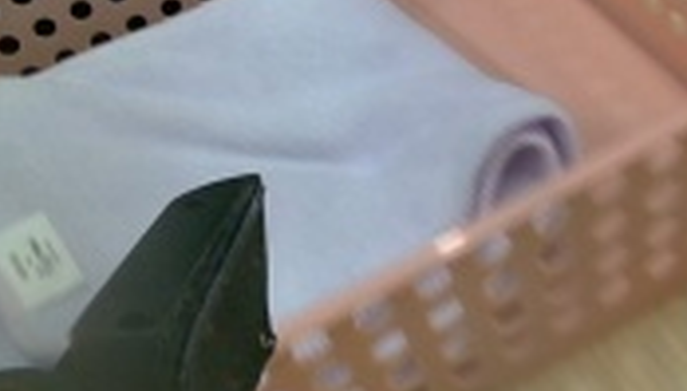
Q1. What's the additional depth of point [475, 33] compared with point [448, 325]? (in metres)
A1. approx. 0.136 m

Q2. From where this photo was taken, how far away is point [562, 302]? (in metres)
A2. approx. 0.217 m

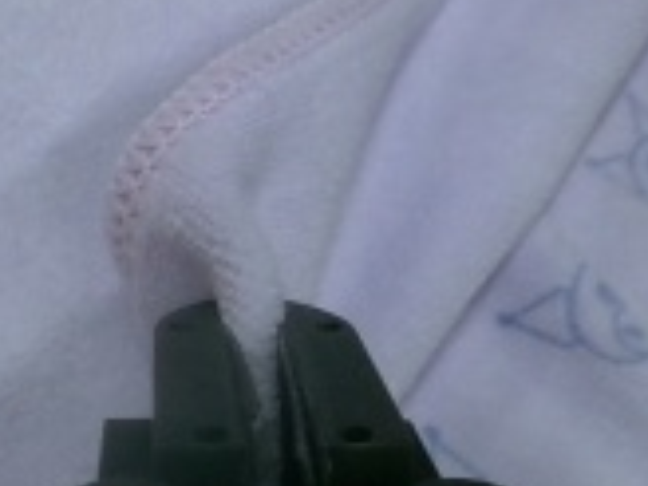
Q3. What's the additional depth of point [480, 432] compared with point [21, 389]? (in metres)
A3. approx. 0.030 m

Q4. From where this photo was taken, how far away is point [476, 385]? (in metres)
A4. approx. 0.138 m

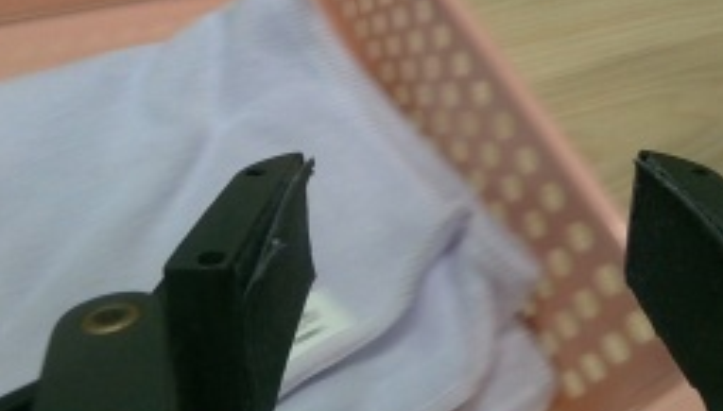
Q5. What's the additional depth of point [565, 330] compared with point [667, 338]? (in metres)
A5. approx. 0.111 m

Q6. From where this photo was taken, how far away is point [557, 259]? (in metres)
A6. approx. 0.193 m

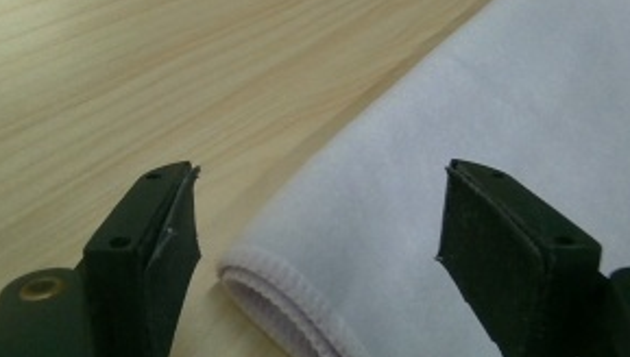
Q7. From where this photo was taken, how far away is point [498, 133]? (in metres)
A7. approx. 0.202 m

